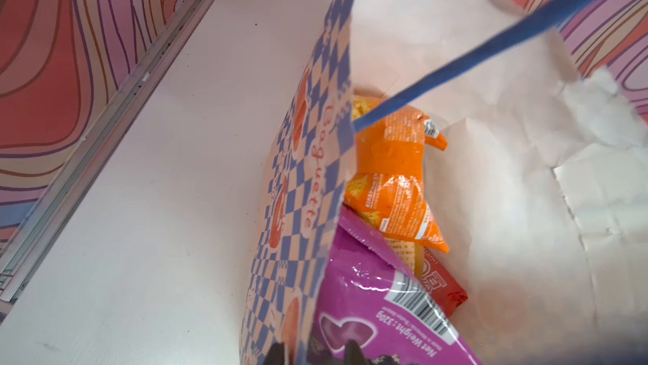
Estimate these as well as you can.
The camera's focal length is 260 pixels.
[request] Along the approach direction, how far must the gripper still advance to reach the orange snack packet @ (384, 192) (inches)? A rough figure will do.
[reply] 4 inches
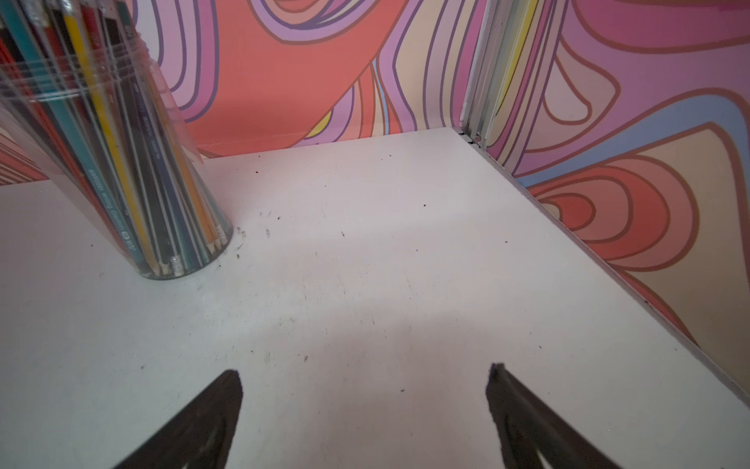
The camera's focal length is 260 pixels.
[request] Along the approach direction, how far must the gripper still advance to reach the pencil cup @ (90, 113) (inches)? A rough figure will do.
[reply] 4 inches
